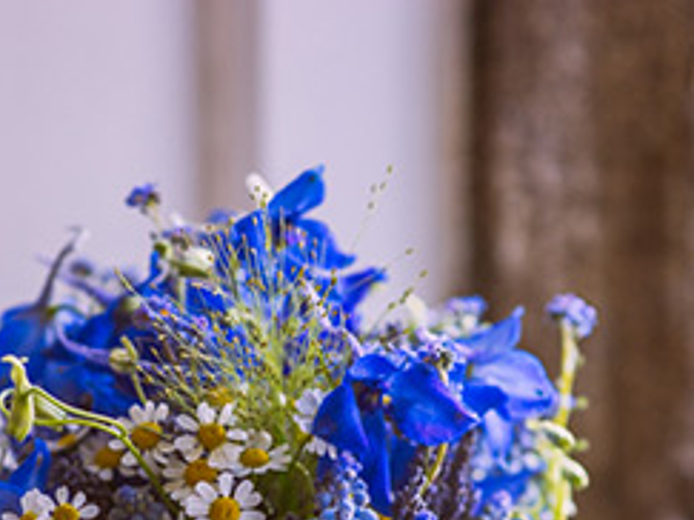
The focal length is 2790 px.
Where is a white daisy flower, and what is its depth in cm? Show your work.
Pixel: (227, 512)
Opposite edges: (192, 518), (261, 504)
Size in the image = √((261 − 192)² + (518 − 504)²) = 70 px
True size ≈ 1.6 cm
Depth = focal length × true size ÷ size in the image = 2790 × 1.6 ÷ 70 = 63.8 cm
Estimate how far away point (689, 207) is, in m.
0.88
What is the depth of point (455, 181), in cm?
94.5
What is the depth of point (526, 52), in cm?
91.1
